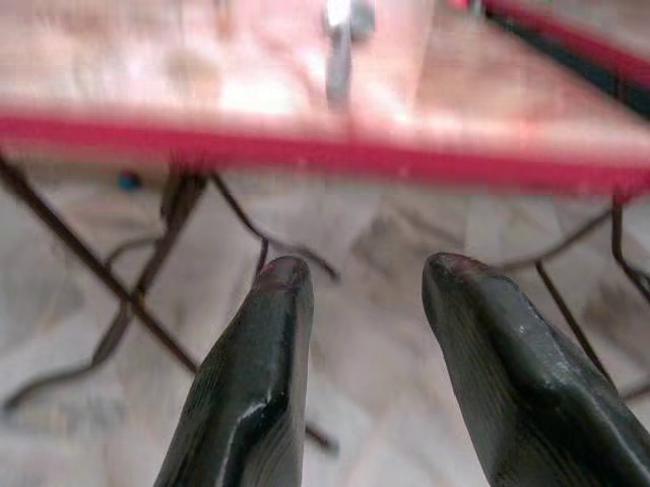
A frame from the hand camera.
Question: Depth reading at the spot at pixel (362, 371)?
Answer: 93.4 centimetres

Question: Give the depth of the spot at pixel (437, 303) relative to the camera.
Answer: 9.4 centimetres

Question: What's the range from the camera to the spot at pixel (291, 326)?
Answer: 6.7 centimetres

Question: need distance the spot at pixel (53, 363) to the spot at pixel (478, 344)
Answer: 103.6 centimetres

